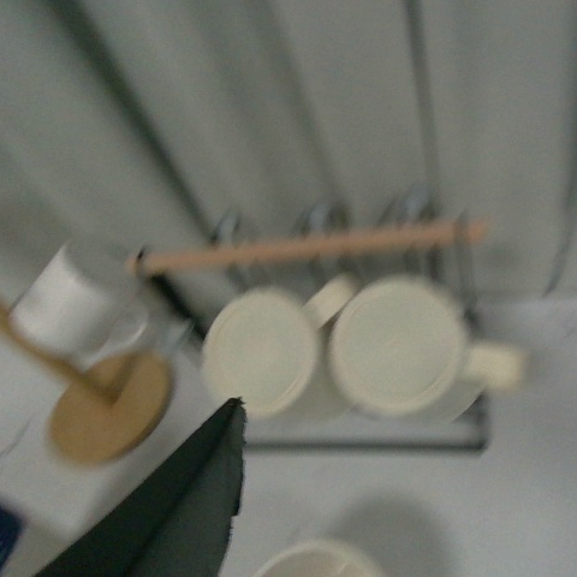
Q1. If the gripper's shell got scuffed by the cup, which side, right or left in the camera's view, would the scuff least likely be on? Format: JSON
A1. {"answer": "right"}

Q2. In a frame centered on the white mug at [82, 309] with image x pointing right, is the x coordinate of the cup negative or positive? Format: JSON
A2. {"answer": "positive"}

Q3. If the gripper slid straight sideways into the white mug, which side of the white mug, as the camera sees it, would not take the hit, left or right? Format: JSON
A3. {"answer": "left"}

